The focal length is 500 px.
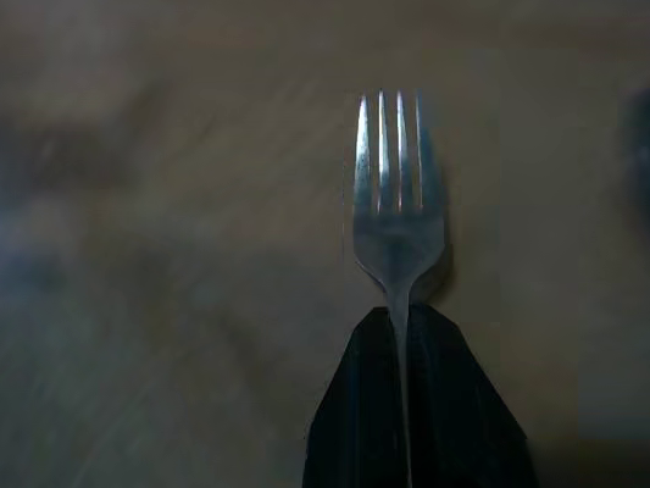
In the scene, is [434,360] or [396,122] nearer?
[434,360]

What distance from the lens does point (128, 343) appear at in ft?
0.40

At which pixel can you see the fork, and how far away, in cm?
[399,198], 12.4 cm

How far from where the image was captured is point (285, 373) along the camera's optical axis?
0.11m

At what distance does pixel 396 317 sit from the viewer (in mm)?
102

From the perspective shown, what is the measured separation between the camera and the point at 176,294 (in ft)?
0.42

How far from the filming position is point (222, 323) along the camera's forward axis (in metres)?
0.12

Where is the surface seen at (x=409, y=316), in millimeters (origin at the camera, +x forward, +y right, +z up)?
(98, 17, -15)

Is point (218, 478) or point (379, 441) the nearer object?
point (379, 441)

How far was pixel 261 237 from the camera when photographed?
13.7 centimetres

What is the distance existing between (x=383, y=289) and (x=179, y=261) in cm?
5.9

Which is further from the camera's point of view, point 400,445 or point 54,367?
point 54,367

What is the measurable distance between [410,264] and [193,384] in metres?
0.06

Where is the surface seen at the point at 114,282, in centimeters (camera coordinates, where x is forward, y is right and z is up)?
(13.5, -5.7, -1.0)

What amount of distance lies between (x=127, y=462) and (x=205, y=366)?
2.5 cm

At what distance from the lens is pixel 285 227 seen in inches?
5.45

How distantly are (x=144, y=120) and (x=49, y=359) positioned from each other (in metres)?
0.10

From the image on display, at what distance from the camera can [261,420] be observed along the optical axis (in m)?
0.10
